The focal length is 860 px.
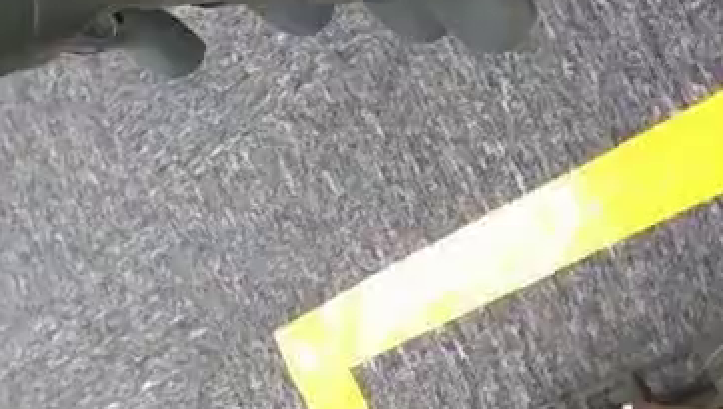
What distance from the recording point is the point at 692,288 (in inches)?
23.86

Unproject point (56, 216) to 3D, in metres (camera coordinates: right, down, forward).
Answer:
(-0.345, 0.014, 0.959)

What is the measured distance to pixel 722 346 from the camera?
0.588 m

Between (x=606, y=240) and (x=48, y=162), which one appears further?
(x=48, y=162)

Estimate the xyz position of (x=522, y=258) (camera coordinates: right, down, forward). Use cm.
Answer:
(12.4, 4.3, 66.9)

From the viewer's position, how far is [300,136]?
0.788 metres

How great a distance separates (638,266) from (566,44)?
17.4 centimetres

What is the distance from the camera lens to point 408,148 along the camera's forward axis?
729 millimetres

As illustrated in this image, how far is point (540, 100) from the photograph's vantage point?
67.0 centimetres

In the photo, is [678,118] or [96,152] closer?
[678,118]

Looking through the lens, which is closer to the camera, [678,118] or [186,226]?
[678,118]

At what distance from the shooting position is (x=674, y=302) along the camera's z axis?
0.612m

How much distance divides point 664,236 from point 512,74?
170 millimetres

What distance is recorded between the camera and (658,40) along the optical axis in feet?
2.055

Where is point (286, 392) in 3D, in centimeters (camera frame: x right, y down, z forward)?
(-7.0, 17.4, 77.8)

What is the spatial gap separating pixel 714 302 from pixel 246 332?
41.3 cm

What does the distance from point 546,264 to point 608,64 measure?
0.153 meters

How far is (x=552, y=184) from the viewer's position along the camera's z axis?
0.662 meters

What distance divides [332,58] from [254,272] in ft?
0.684

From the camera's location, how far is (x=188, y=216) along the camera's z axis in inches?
33.59
